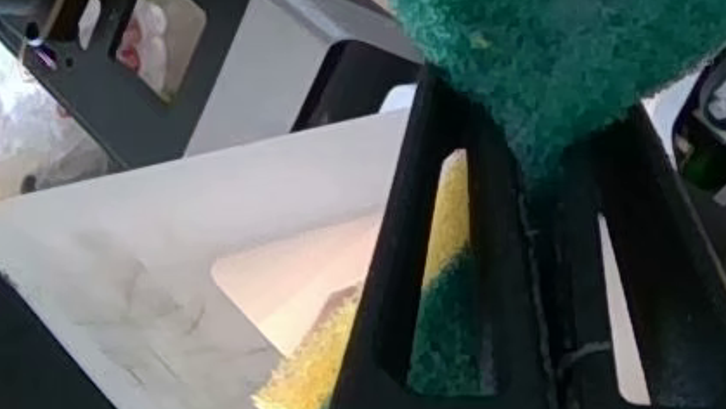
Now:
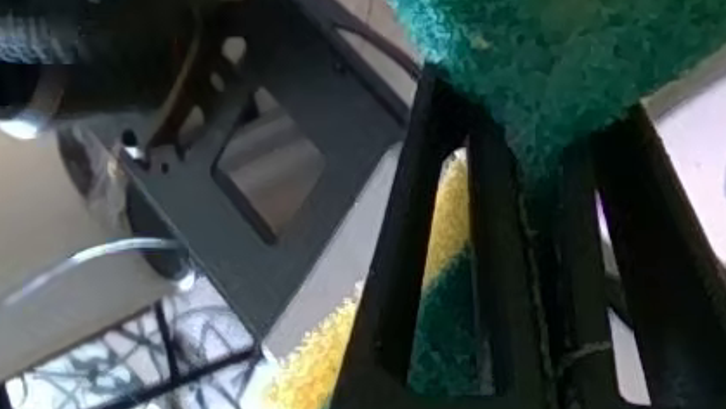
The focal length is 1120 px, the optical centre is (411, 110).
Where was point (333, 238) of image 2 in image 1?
[215, 91]
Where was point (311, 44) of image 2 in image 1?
out of view
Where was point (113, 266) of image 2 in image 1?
hidden
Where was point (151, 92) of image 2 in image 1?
out of view
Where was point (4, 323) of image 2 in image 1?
out of view
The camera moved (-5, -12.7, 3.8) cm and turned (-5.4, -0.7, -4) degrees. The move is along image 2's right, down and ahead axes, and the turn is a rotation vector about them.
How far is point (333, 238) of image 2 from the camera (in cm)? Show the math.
In image 1: (215, 91)
Lens distortion: small
Without the rotation = (215, 91) rotated by (5.4, 0.7, 4) degrees = (233, -28)
Disparity in y = -28 - 238 = -266 px
Pixels from centre = -28 - 110 = -138 px
Depth = (focal length * move down - pixels from centre * move ahead) / disparity = (1120 * (-12.7) - (-138) * 3.8) / (-266) = (-14224 - (-524.4)) / (-266) = -13699.6 / (-266) = 51.5 cm
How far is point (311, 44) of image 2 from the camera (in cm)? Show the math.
In image 1: out of view, so can't triangulate
Estimated depth: about 51.0 cm
